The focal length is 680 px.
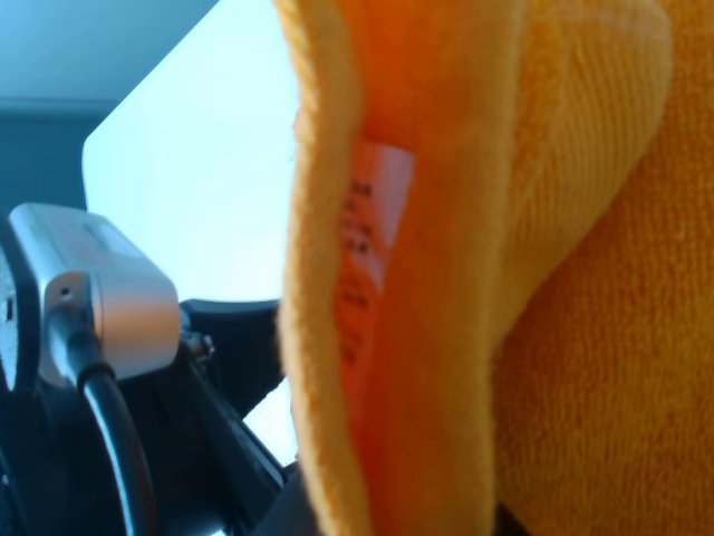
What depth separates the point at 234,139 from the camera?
0.351 meters

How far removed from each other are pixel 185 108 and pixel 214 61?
4.7 centimetres

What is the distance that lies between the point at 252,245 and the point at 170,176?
0.344 feet

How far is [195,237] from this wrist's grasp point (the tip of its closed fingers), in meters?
0.310

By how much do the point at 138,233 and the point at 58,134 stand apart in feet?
0.690

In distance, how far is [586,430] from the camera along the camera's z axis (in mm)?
102

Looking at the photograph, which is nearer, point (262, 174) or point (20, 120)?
point (262, 174)

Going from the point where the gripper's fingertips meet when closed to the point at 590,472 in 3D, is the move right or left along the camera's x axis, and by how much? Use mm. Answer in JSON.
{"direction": "right", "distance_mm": 32}

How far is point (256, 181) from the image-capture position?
13.39 inches

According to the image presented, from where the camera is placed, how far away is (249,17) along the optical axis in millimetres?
321

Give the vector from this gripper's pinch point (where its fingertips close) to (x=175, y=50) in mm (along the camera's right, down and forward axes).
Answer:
(-107, -155, 270)

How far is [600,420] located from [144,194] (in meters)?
0.414

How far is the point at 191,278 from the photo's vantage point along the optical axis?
423mm

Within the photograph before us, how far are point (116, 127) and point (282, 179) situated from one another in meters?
0.226

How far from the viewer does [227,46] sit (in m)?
0.341

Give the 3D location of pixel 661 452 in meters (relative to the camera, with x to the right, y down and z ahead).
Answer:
(0.043, 0.026, 0.099)

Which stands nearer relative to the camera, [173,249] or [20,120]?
[173,249]

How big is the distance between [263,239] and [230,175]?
44 millimetres

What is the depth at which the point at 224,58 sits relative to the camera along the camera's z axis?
0.345m

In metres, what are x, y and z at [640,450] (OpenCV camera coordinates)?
(0.041, 0.026, 0.099)

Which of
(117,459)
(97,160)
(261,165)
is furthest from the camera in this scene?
(97,160)

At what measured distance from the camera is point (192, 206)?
0.406 metres

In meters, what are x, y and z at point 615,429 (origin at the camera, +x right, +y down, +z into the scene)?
(0.037, 0.023, 0.100)

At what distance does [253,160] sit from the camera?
33.9cm

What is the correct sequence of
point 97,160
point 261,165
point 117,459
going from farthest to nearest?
point 97,160, point 261,165, point 117,459
